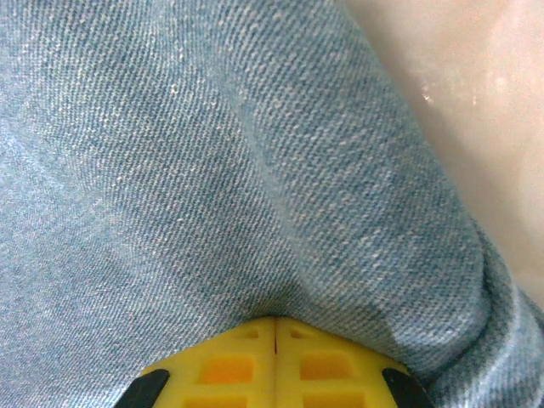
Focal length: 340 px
Is point column 184, row 249 less than 21 centimetres from the camera?
Answer:
yes
I need to know: is point column 48, row 279 over 4.4 centimetres from the camera?
Answer:
yes
What distance is point column 42, row 368 from the camera at? Roughly is fine. Answer in a sentence.
Answer:
The picture puts point column 42, row 368 at a depth of 10 centimetres.
Estimate the true distance between point column 427, row 251 and point column 48, row 279. Roughly is fine. Answer in a sentence.
Answer:
The straight-line distance between point column 427, row 251 and point column 48, row 279 is 10 centimetres.
